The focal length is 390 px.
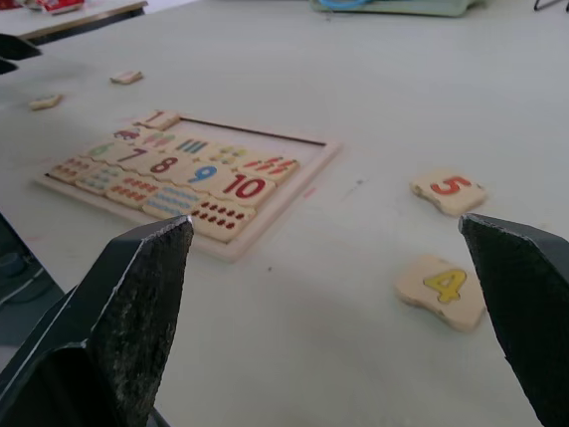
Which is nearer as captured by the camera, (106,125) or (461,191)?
(461,191)

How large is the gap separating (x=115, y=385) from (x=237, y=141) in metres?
0.251

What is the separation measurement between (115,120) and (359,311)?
0.312 metres

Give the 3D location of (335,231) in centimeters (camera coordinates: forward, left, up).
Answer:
(20.6, -2.7, -0.9)

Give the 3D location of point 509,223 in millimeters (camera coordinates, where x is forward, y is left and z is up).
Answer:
(85, -50, -2)

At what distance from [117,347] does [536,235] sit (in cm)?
7.9

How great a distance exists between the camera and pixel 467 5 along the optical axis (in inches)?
18.84

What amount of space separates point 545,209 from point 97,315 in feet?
0.698

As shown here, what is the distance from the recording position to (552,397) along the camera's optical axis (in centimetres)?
6.9

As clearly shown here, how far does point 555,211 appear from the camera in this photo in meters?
0.194

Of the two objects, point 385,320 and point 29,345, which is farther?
point 385,320

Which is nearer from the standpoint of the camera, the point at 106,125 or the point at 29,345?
the point at 29,345

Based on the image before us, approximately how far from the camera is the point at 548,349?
0.228 feet

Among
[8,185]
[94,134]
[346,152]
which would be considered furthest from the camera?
[94,134]

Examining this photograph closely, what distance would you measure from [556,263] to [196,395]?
128 millimetres

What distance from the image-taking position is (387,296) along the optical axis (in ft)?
0.557

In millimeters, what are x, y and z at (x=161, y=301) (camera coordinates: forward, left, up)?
(81, 25, -18)

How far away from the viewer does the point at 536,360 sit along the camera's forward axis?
7.3 cm

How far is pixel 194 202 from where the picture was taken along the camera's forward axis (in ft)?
0.771

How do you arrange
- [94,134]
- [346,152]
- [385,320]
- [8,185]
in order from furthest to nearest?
[94,134], [8,185], [346,152], [385,320]

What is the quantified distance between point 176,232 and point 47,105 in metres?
0.431

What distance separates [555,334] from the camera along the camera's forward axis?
0.067m

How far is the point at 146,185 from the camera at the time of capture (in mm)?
259
